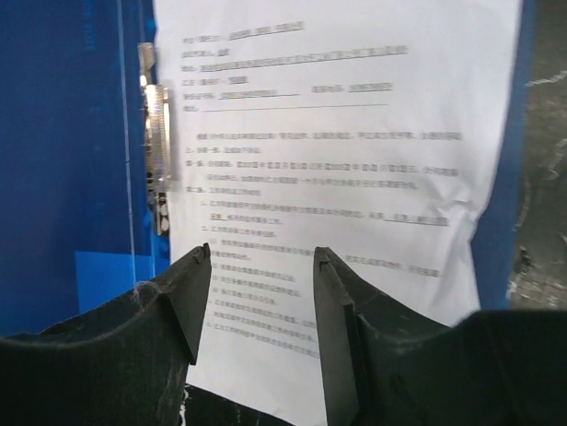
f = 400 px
- How far is the top sheet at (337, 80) from the end of the gripper fingers (inches)? Reply in plain English.
- The separation between the fingertips and the top sheet measures 5.1 in.
